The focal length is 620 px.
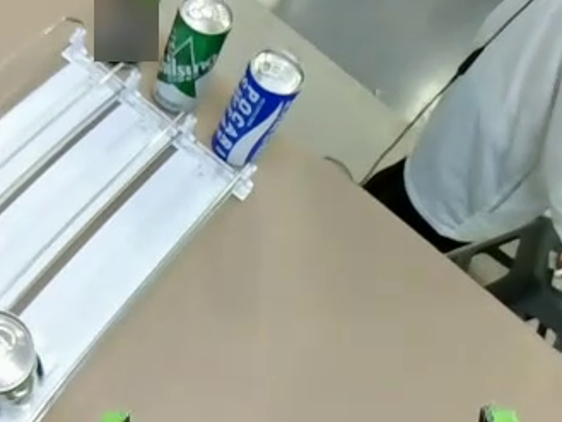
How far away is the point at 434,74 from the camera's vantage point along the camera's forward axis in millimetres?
2158

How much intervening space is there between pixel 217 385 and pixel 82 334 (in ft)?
0.413

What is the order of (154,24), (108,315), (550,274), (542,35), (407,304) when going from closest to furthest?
(108,315), (154,24), (407,304), (542,35), (550,274)

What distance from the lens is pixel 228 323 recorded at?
1.835 feet

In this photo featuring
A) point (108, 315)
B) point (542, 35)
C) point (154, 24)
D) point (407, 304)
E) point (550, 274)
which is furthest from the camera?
point (550, 274)

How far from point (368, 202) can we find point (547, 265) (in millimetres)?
912

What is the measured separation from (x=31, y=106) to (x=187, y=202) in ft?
0.601

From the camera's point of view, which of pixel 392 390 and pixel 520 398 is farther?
pixel 520 398

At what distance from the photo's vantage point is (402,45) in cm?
216.8

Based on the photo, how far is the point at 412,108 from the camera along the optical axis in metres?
2.039

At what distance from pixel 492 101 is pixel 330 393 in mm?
496

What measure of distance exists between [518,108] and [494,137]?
0.071 m

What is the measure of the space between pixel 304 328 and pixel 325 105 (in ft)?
4.595

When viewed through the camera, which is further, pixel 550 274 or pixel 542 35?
pixel 550 274

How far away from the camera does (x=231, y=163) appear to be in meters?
0.627

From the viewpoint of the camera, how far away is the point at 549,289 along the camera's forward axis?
1.355 m

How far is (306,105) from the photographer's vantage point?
6.175ft

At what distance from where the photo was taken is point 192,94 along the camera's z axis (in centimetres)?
61.2

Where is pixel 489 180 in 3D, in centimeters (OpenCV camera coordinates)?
(31.4, -4.8, 90.3)

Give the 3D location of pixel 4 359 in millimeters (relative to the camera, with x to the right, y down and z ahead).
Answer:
(-170, 89, 348)

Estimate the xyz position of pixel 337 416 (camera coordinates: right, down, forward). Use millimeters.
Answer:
(51, 190, 556)

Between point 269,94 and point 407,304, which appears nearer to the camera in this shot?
point 269,94

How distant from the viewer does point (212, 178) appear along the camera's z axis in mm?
612
